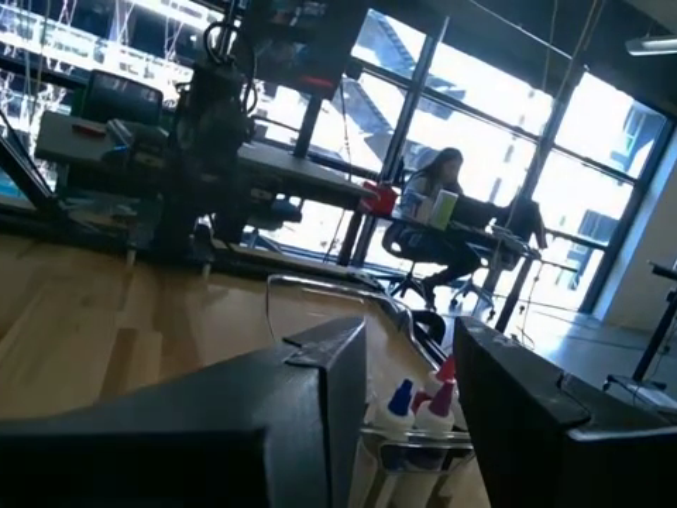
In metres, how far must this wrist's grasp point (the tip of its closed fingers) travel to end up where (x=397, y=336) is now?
0.631

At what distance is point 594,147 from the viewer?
4.098m

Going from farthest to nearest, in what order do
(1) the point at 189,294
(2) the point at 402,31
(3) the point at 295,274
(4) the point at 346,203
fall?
(2) the point at 402,31, (4) the point at 346,203, (3) the point at 295,274, (1) the point at 189,294

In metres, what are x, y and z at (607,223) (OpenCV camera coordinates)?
(2.658, -0.301, 4.348)

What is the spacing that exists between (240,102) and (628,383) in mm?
3313

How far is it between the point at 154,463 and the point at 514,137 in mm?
4237

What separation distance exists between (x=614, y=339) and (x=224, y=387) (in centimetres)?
509.1

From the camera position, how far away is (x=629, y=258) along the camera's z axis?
13.990 feet

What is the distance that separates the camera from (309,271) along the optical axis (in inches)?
34.10

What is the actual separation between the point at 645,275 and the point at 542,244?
1688mm

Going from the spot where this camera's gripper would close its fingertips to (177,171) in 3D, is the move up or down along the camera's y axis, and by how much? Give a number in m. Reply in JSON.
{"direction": "up", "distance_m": 0.116}

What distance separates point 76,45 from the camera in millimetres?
3008

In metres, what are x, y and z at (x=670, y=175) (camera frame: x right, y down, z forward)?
(3.133, -0.740, 4.090)

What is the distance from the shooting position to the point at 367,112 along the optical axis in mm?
3577

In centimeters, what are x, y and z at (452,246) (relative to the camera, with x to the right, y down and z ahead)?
(76.4, -5.2, 304.0)

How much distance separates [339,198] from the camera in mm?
1232

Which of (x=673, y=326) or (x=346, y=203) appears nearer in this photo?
(x=346, y=203)

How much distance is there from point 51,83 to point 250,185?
3101 millimetres

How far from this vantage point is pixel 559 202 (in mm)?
4205

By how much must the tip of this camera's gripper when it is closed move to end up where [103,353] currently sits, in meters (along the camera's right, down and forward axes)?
(-0.244, 0.077, 0.350)

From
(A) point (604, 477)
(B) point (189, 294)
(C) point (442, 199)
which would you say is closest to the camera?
(A) point (604, 477)

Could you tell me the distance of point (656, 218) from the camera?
418.2 cm

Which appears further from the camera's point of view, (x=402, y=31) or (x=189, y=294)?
(x=402, y=31)

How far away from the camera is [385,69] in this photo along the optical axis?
3521 mm

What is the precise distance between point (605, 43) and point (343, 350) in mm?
4629

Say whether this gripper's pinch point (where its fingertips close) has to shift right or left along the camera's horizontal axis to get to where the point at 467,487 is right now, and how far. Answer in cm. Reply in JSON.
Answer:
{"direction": "right", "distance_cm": 10.3}

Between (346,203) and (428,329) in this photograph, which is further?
(346,203)
